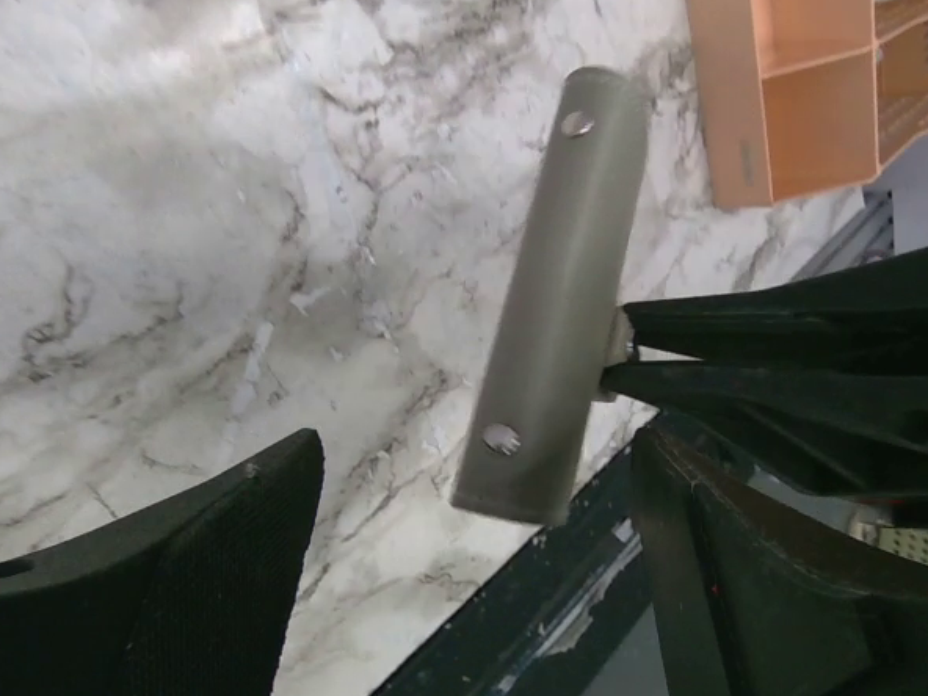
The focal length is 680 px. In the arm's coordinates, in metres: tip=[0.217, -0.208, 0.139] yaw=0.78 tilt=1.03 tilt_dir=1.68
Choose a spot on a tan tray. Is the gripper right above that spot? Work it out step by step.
Tan tray: at (837, 74)
Going straight down, the gripper lands at: (476, 442)
Gap right in the picture ~ 0.374 m
Gap up in the picture ~ 0.160 m
Picture right, in the arm's axes = (cos(yaw), sin(yaw)) = (cos(0.78), sin(0.78)) = (0.711, 0.703)
Picture up, in the arm's axes = (-sin(yaw), cos(yaw)) = (-0.703, 0.711)
Move = gap right * picture right + gap up * picture up = 0.374 * (0.711, 0.703) + 0.160 * (-0.703, 0.711) = (0.153, 0.377) m
New position = tip + move = (0.217, -0.208) + (0.153, 0.377) = (0.370, 0.169) m
Distance to move = sqrt(0.153**2 + 0.377**2) = 0.407 m
Lined up (within 0.02 m)? 0.407 >= 0.02, so no
